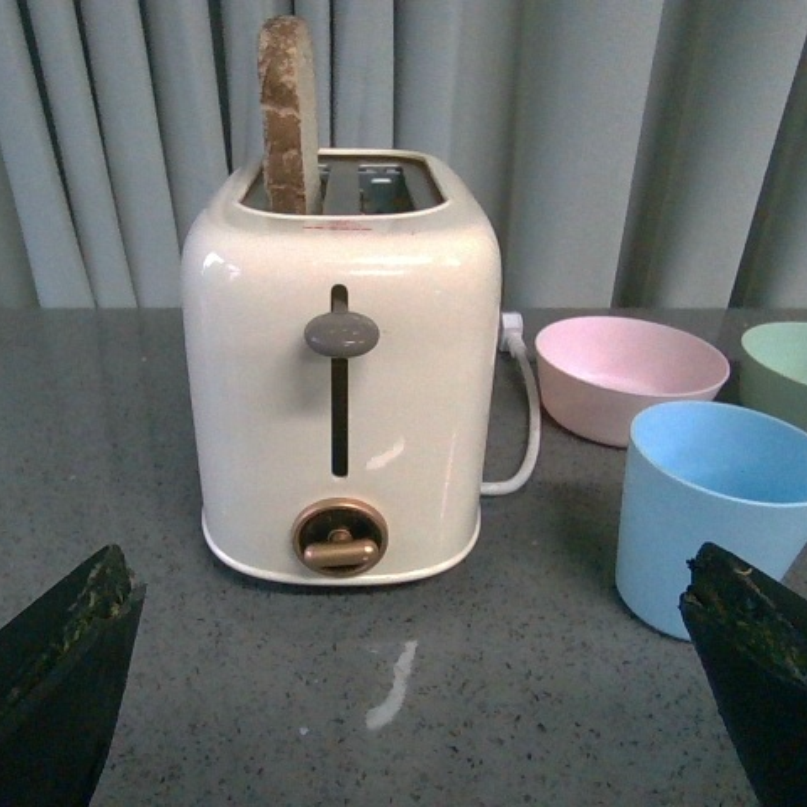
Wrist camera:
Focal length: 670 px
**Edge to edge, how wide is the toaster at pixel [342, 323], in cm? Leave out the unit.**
11.7

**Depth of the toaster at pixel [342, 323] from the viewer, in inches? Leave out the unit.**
8.4

